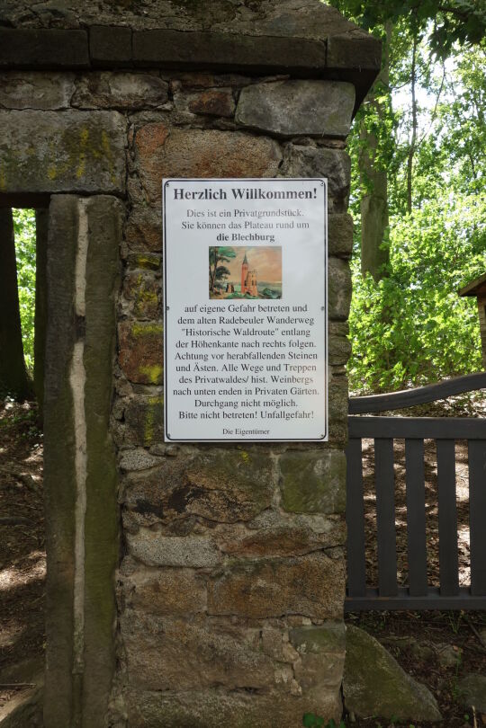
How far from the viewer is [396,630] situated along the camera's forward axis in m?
3.13

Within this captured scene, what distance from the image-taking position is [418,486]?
304cm

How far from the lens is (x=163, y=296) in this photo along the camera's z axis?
7.43ft

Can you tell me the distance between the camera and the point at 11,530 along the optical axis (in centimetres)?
455

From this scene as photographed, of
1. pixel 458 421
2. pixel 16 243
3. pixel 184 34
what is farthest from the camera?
pixel 16 243

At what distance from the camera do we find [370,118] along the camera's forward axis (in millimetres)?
6887

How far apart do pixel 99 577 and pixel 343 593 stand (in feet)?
3.09

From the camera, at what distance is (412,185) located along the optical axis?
16.5m

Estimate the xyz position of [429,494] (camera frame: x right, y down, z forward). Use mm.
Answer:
(1606, 1126, 5113)

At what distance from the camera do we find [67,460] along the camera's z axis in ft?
7.36

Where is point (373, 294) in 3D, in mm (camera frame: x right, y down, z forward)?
(1965, -1054, 8984)

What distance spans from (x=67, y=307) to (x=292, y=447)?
1008 mm

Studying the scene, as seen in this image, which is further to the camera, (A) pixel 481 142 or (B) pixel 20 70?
(A) pixel 481 142

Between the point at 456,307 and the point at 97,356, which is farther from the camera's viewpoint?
the point at 456,307

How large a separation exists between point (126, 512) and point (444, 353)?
22.6ft

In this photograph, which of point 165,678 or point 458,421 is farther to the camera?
point 458,421

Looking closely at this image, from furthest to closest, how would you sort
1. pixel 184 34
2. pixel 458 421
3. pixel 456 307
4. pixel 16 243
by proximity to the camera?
pixel 16 243, pixel 456 307, pixel 458 421, pixel 184 34

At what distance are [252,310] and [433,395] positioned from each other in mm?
1193

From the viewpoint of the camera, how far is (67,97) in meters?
2.21

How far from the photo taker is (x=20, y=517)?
4.71 m

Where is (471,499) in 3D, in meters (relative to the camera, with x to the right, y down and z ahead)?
(1.19, 0.70, 3.09)

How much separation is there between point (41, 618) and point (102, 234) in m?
2.28

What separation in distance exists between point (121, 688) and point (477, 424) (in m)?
2.04
